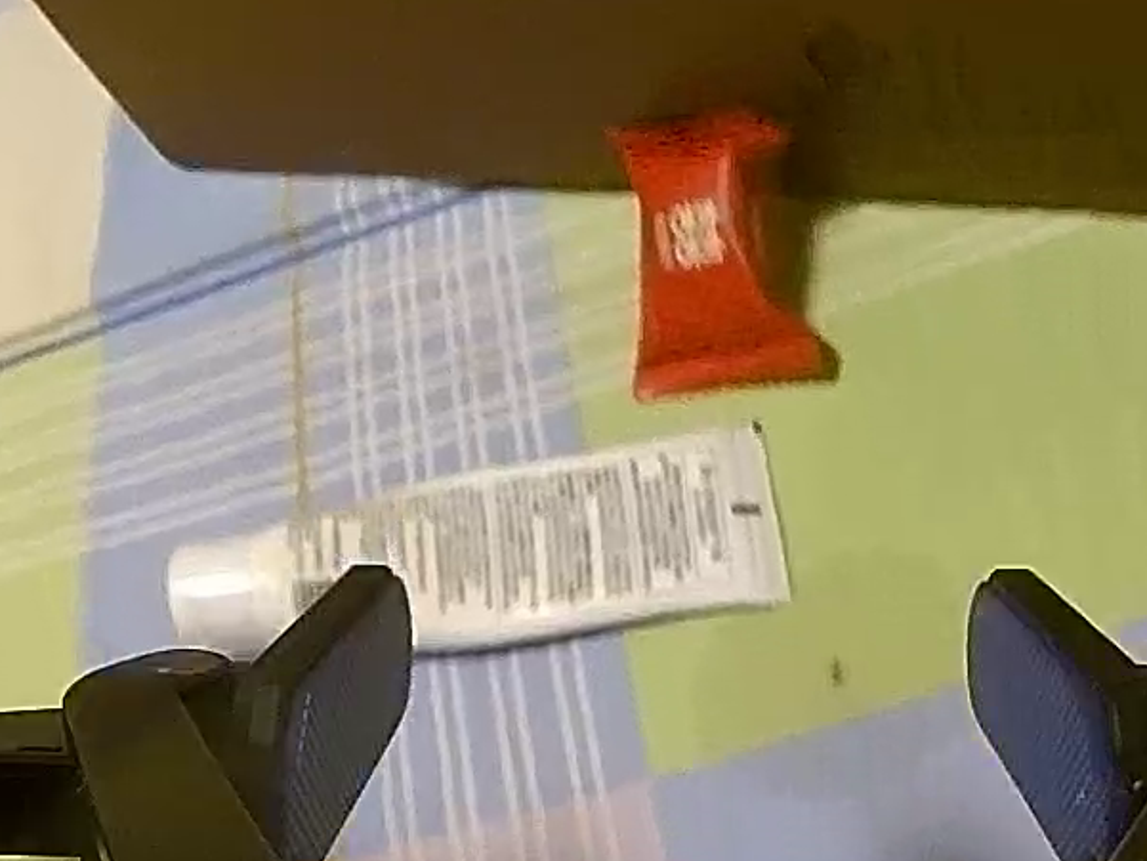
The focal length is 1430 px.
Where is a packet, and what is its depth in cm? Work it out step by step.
Pixel: (714, 252)
Opposite edges: (703, 117), (736, 390)
Apparent size = sqrt((736 - 703)^2 + (390 - 117)^2) = 275 px
Real size ≈ 6.4 cm
Distance = focal length * real size / apparent size = 1430 * 6.4 / 275 = 33.3 cm
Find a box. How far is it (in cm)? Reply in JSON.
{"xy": [731, 6], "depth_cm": 30.1}
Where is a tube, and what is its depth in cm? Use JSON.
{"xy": [502, 560], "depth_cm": 31.5}
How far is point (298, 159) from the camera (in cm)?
40.4
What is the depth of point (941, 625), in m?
0.287
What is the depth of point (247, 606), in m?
0.306
